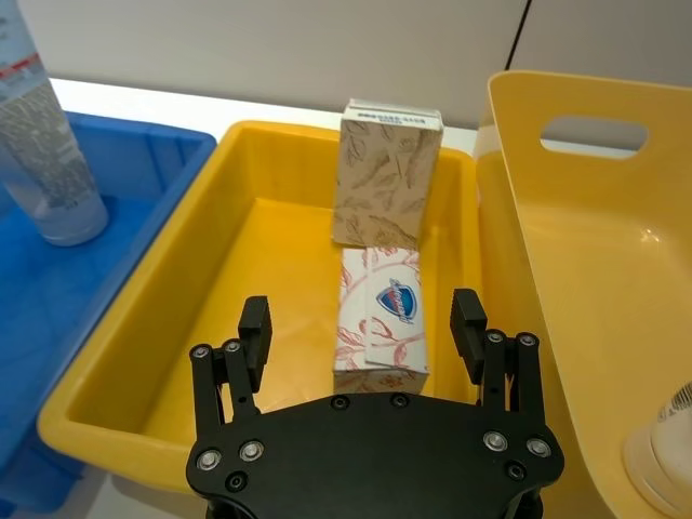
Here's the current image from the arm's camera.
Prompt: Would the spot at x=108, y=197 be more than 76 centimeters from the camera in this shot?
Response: No.

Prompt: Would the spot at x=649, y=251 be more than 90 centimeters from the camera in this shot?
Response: No.

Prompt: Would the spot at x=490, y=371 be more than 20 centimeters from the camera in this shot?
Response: No.

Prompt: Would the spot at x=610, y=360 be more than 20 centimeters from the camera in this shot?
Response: Yes.

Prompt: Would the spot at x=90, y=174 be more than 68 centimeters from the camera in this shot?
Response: No.

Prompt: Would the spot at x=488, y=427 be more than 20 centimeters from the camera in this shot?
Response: No.

